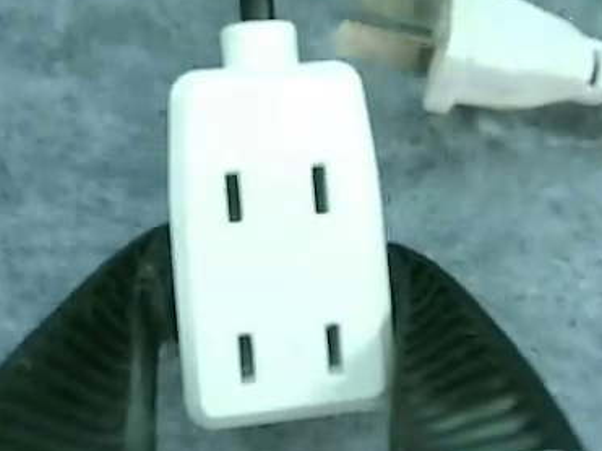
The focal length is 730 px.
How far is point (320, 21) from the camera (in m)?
0.159
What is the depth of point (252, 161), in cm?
11.4
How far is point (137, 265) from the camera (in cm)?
11.7
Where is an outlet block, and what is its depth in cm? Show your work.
Position in the image: (279, 197)
Endpoints: (261, 22), (291, 418)
Span in pixels = sqrt((291 - 261)^2 + (418 - 22)^2) = 397 px
Actual span: about 6.1 cm
Distance = focal length * actual span / span in pixels = 730 * 6.1 / 397 = 11.2 cm
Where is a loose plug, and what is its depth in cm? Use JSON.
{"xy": [503, 51], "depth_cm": 14.0}
